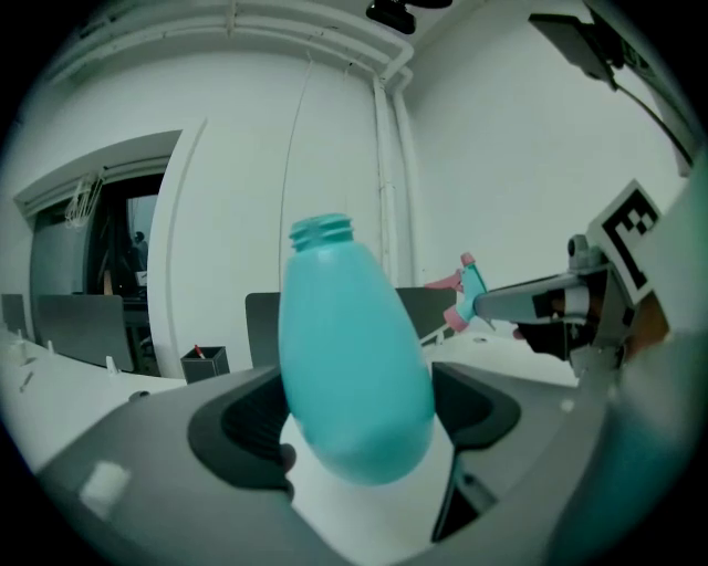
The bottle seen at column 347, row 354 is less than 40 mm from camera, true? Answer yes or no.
no
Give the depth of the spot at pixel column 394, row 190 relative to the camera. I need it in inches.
Approximately 31.3 in.
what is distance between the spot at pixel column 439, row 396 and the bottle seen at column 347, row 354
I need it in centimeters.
Roughly 5.4 cm.
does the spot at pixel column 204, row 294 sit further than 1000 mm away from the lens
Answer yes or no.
no
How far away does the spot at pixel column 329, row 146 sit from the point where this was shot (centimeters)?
Close to 73.4 cm.
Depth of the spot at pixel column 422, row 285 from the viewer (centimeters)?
The camera is 87.9 cm from the spot at pixel column 422, row 285.
